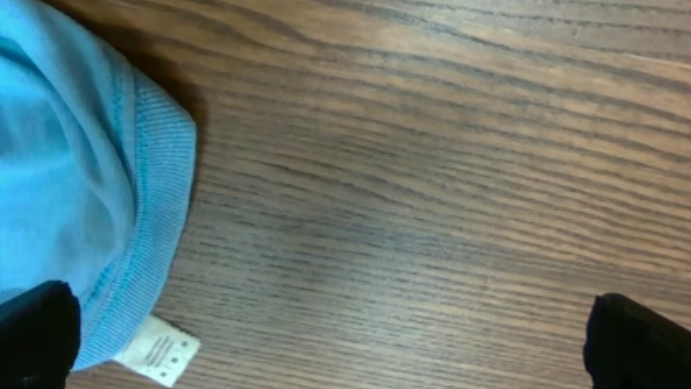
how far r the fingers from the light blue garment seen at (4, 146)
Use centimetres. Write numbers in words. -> thirteen centimetres
